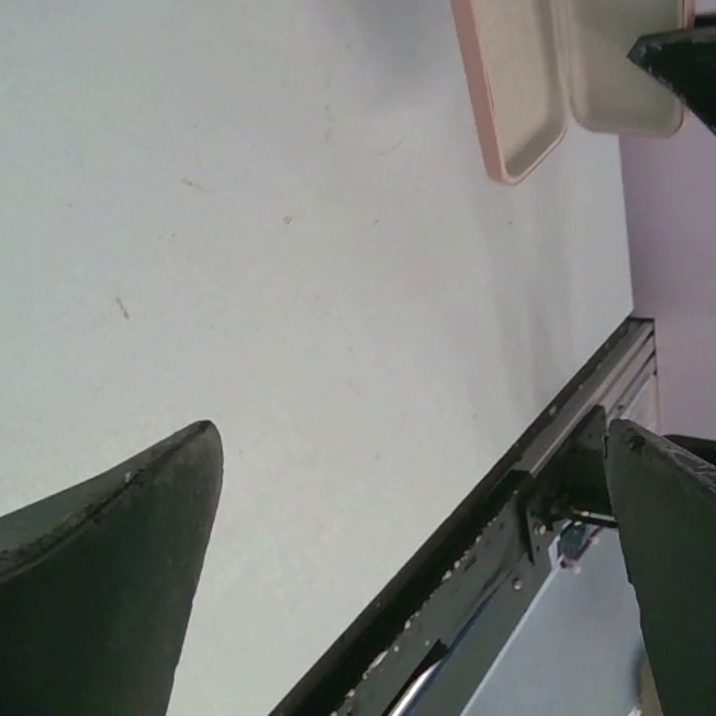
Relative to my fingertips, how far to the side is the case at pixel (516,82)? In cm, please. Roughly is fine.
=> right: 6
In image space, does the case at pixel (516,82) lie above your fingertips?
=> yes
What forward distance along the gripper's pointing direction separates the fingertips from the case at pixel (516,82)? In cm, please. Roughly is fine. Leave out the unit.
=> 26
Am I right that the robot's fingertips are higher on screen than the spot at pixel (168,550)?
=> yes
